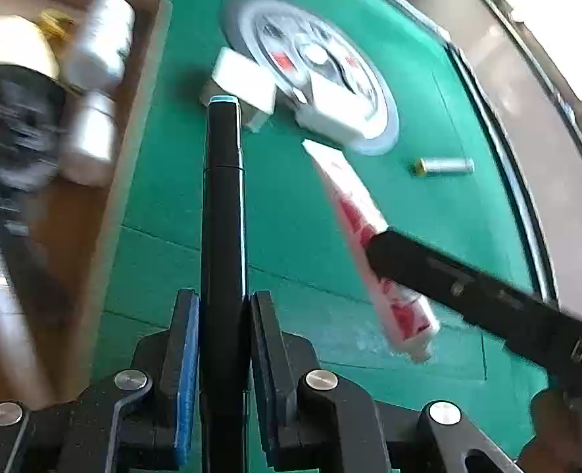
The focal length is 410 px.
Is pixel x=495, y=81 or is pixel x=544, y=291 the farther one from the camera?
1. pixel x=544, y=291
2. pixel x=495, y=81
2
Depth to pixel x=82, y=169, please.
1. 8 centimetres
2. 39 centimetres
3. 18 centimetres
4. 85 centimetres
3
What is the distance between the camera and pixel x=199, y=180?
1. 24 centimetres
2. 13 centimetres
1
Is pixel x=485, y=41 or pixel x=470, y=395 the nearer one?
1. pixel x=485, y=41
2. pixel x=470, y=395
2
